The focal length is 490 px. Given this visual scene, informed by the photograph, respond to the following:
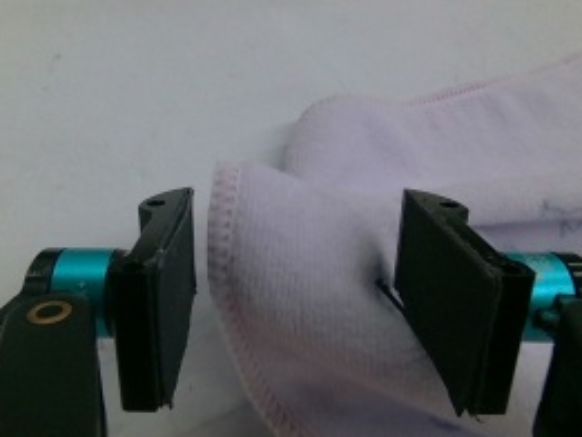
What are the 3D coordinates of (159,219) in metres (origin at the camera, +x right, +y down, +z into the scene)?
(-0.024, 0.000, 0.085)

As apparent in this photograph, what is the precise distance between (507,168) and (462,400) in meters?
0.147

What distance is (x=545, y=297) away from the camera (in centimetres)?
8.0

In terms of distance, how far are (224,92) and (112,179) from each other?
60 mm

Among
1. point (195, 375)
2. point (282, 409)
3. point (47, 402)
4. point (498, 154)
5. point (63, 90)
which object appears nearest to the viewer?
point (47, 402)

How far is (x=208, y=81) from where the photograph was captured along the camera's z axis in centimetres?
18.7

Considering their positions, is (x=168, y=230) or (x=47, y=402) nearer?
(x=47, y=402)

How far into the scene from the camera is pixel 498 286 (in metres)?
0.074

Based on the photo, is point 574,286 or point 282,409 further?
point 282,409

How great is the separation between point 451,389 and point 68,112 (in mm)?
143

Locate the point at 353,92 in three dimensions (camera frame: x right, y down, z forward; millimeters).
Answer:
(26, -54, 208)

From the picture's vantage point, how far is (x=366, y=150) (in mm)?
185

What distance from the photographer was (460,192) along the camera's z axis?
17.8cm

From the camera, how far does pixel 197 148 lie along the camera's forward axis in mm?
167

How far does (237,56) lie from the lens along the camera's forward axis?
20.1cm

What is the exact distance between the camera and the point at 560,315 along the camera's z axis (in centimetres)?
7.2

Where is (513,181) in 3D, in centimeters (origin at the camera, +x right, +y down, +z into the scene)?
(8.2, -1.4, 18.6)

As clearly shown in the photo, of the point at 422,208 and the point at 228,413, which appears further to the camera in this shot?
the point at 228,413

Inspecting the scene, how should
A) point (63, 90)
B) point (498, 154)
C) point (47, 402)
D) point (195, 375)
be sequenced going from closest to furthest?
point (47, 402) < point (195, 375) < point (63, 90) < point (498, 154)

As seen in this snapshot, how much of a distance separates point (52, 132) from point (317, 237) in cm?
9.7

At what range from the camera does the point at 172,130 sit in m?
0.168

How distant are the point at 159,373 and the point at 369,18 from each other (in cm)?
22.3

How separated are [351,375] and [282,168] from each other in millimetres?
90
